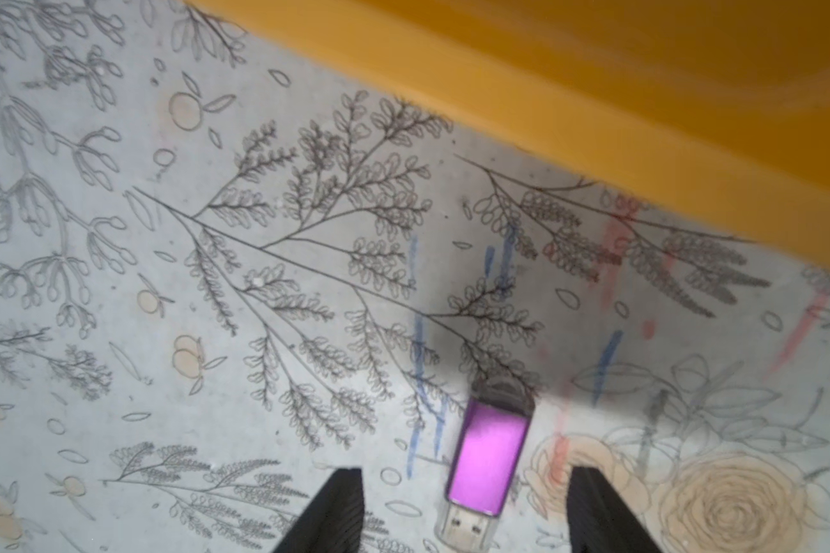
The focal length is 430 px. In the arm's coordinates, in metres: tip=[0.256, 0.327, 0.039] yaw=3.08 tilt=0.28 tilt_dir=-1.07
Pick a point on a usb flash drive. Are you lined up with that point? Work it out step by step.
Usb flash drive: at (494, 426)
Where the gripper would land: (479, 432)
Offset right in the picture ≈ 0.004 m
Offset up in the picture ≈ 0.002 m
Picture right, in the arm's axes = (cos(yaw), sin(yaw)) = (cos(3.08), sin(3.08)) = (-0.998, 0.062)
Picture up, in the arm's axes = (-sin(yaw), cos(yaw)) = (-0.062, -0.998)
Move = offset right * picture right + offset up * picture up = 0.004 * (-0.998, 0.062) + 0.002 * (-0.062, -0.998) = (-0.004, -0.002) m
New position = tip + move = (0.256, 0.327) + (-0.004, -0.002) = (0.252, 0.325) m
Distance to move = sqrt((-0.004)^2 + (-0.002)^2) = 0.004 m
Lined up (within 0.02 m)? 0.004 < 0.02, so yes
